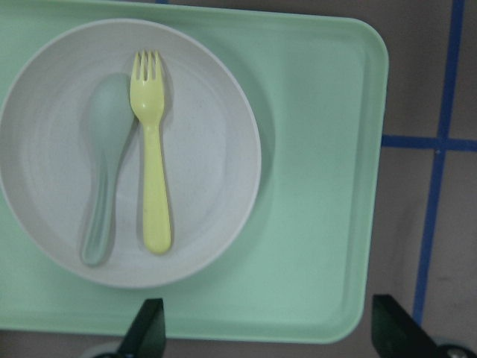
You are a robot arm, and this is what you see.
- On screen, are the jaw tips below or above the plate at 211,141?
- The jaw tips appear below the plate at 211,141 in the photo.
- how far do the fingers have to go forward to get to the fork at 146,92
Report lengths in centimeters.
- 10.7 cm ahead.
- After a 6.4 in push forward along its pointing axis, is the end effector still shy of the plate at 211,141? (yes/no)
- No.
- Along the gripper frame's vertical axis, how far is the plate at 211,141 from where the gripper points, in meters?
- Move the gripper 0.076 m up.
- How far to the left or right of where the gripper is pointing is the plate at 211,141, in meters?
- That's 0.036 m to the left.
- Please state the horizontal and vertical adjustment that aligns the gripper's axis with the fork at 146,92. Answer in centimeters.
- Move 8.2 cm to the left and 11.2 cm up.
